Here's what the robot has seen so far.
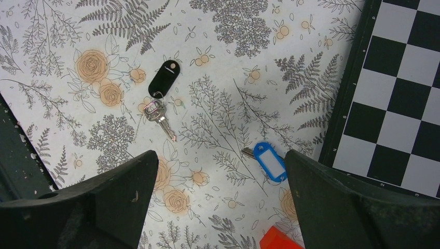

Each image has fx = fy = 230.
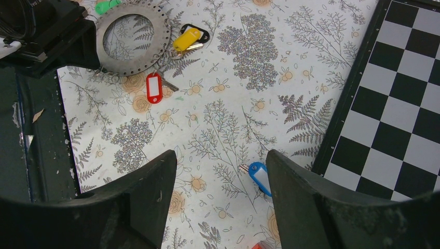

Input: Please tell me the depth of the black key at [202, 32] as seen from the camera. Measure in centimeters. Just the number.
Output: 34.0
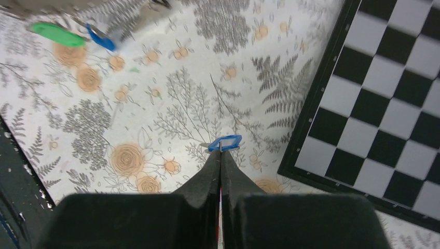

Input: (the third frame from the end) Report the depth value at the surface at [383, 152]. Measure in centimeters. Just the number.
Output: 22.8
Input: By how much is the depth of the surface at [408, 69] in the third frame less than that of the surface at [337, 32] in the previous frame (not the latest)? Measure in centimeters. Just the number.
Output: 8.5
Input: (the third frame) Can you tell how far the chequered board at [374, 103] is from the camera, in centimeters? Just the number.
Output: 24.4
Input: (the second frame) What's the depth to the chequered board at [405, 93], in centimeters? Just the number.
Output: 27.1
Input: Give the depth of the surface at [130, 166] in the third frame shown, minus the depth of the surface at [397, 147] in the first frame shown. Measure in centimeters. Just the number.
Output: 4.5
